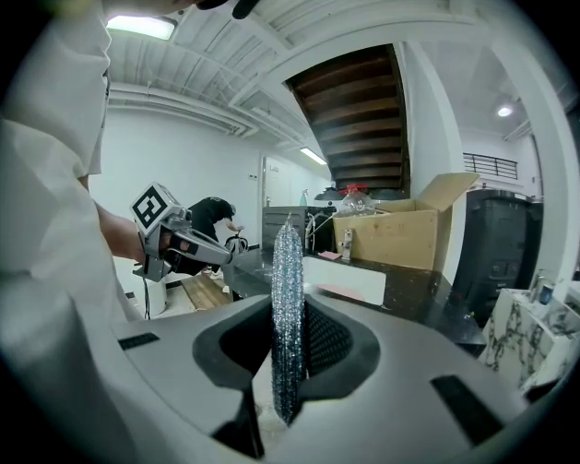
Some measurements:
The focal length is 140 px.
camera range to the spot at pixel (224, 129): 1.92 meters
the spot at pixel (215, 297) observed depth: 1.48 meters
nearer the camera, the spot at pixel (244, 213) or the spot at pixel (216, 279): The spot at pixel (216, 279)
